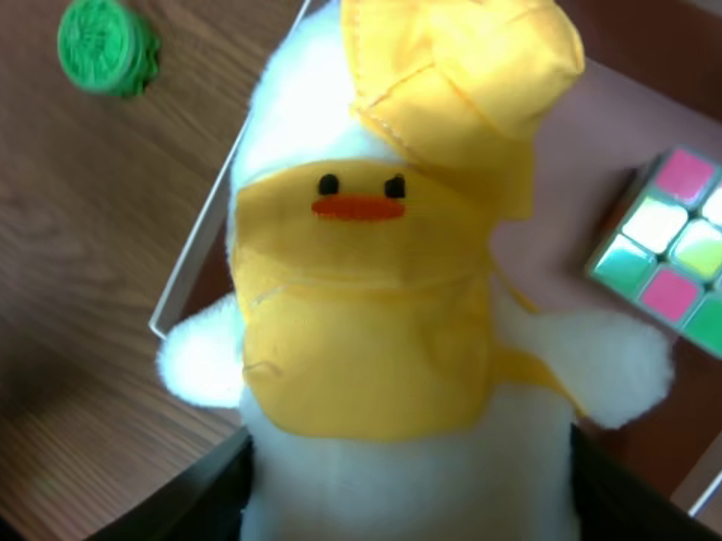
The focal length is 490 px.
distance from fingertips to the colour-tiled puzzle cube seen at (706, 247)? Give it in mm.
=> 138 mm.
